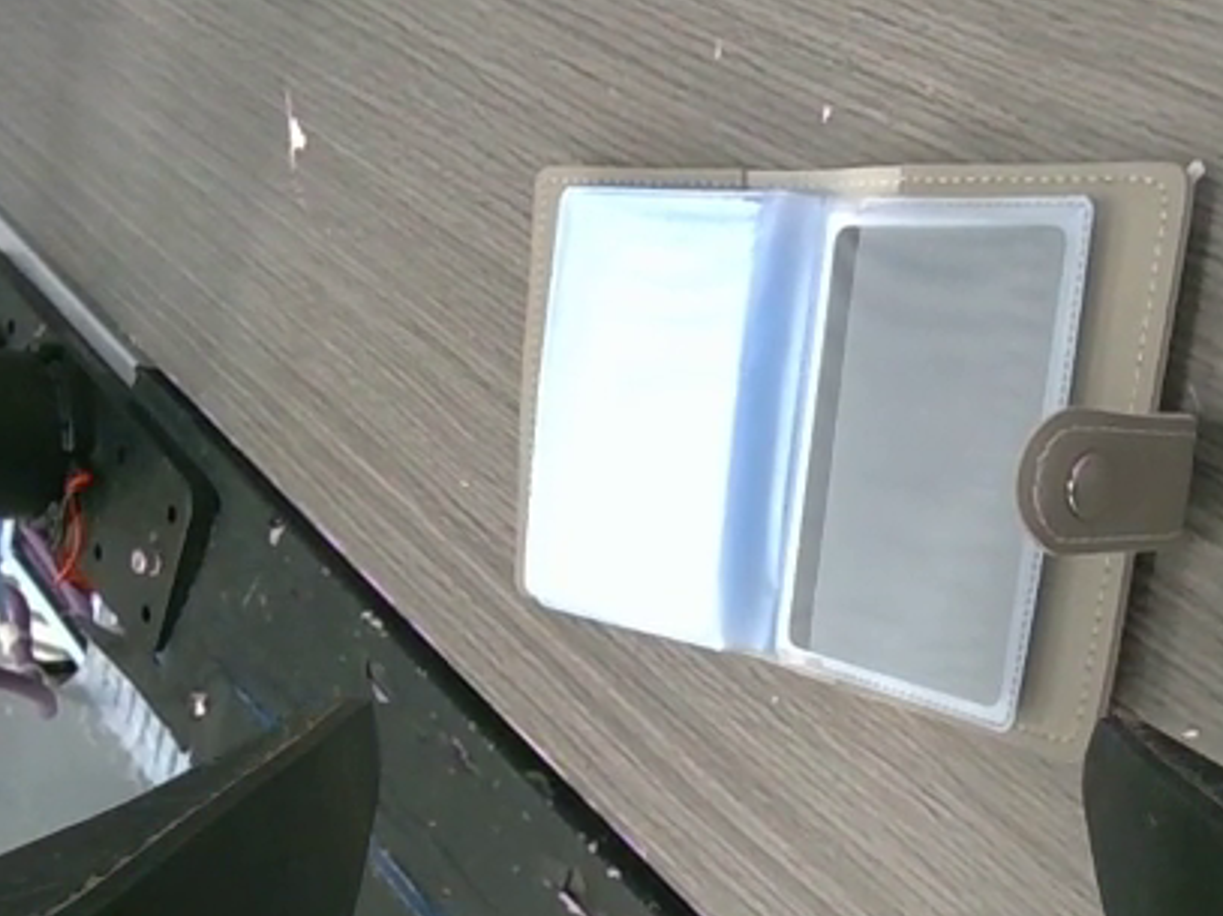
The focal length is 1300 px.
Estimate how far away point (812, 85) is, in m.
0.27
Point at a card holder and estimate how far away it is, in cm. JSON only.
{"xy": [854, 491], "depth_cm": 25.5}
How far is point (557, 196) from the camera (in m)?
0.31
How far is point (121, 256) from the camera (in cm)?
46.4
